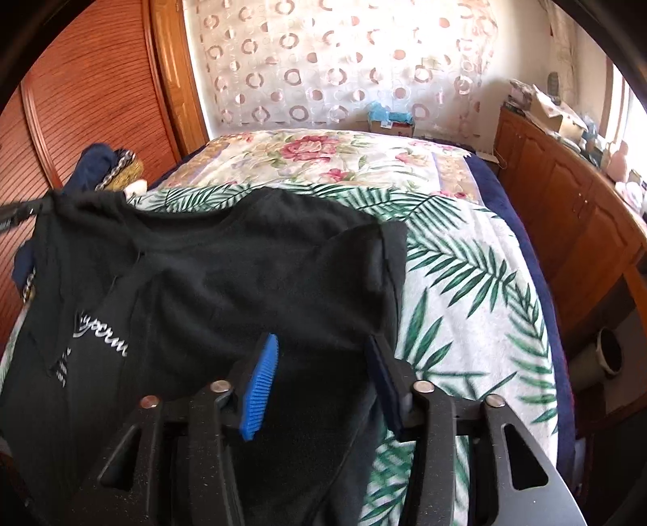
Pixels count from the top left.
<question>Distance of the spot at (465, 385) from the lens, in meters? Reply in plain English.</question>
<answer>The estimated depth of the spot at (465, 385) from the camera is 0.121 m.</answer>
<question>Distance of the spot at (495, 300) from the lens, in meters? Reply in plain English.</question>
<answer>The estimated depth of the spot at (495, 300) from the camera is 0.155 m.</answer>
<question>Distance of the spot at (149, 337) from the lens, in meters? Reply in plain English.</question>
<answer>The estimated depth of the spot at (149, 337) from the camera is 0.143 m.</answer>
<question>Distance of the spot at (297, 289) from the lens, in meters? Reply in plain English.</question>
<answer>The estimated depth of the spot at (297, 289) from the camera is 0.165 m.</answer>
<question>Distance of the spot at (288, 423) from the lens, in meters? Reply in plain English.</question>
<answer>The estimated depth of the spot at (288, 423) from the camera is 0.108 m.</answer>
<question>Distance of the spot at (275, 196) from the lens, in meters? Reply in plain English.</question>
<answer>The estimated depth of the spot at (275, 196) from the camera is 0.228 m.</answer>
